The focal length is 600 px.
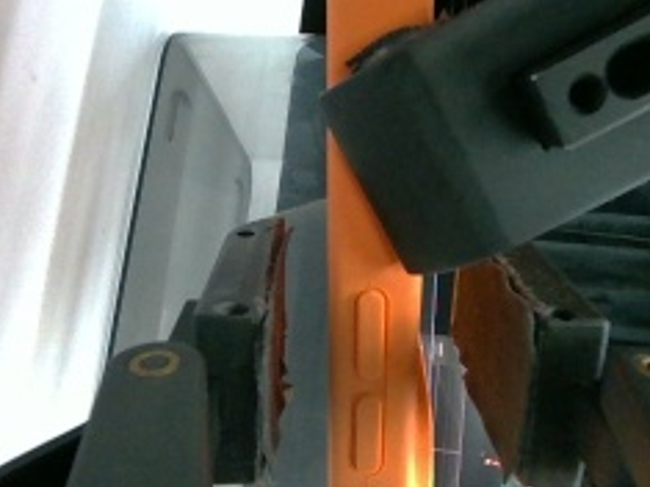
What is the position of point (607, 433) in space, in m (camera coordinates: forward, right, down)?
(0.083, 0.038, 0.026)

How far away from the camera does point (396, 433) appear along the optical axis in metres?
0.064

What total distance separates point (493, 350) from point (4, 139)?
4.23 inches

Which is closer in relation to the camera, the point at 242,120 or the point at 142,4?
the point at 142,4

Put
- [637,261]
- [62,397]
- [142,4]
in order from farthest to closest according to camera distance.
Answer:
[637,261], [142,4], [62,397]

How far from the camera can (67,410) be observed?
0.163m

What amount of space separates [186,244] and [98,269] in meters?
0.078

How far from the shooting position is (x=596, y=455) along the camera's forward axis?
8.5cm

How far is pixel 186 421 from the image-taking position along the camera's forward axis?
6.9cm

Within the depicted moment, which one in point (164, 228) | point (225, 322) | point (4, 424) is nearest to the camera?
point (225, 322)

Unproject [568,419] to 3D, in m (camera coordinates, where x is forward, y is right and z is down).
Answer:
(0.088, 0.035, 0.025)

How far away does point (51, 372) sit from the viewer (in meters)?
0.153

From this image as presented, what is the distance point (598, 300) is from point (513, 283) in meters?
2.141

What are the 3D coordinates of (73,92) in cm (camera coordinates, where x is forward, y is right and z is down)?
(15.2, -6.5, -3.9)

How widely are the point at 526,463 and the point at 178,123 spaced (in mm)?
178

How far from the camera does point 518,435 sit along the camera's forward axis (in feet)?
0.296

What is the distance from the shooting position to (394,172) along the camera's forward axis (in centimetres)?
5.0

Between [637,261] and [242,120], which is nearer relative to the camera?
[242,120]

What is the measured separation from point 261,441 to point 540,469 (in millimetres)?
41

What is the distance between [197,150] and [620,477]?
209mm

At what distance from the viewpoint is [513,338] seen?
9.2 cm

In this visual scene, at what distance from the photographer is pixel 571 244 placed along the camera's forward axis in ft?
6.771

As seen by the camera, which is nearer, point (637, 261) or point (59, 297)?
point (59, 297)
